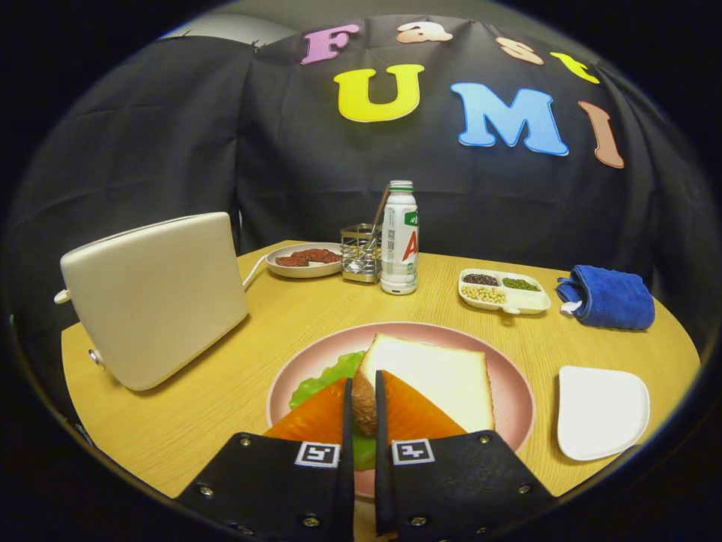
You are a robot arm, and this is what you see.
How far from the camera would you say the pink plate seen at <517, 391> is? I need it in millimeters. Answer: 145 mm
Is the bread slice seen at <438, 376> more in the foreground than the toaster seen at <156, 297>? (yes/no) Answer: Yes
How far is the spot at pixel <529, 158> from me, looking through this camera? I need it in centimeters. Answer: 53.3 cm
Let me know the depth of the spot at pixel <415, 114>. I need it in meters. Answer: 0.614 m
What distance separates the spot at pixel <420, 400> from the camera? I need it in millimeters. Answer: 107 mm
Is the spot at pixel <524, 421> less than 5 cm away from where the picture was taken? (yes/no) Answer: No
